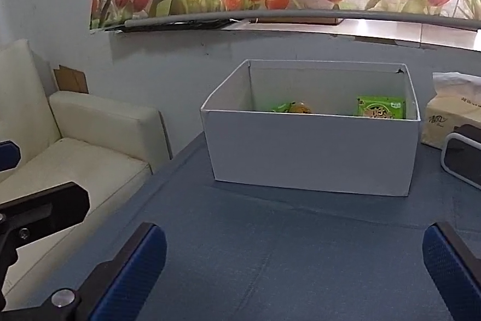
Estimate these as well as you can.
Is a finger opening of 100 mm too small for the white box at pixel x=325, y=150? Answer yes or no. yes
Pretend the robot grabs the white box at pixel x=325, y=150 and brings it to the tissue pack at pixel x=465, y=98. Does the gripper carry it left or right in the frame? right
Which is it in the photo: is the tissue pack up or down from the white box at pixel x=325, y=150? up
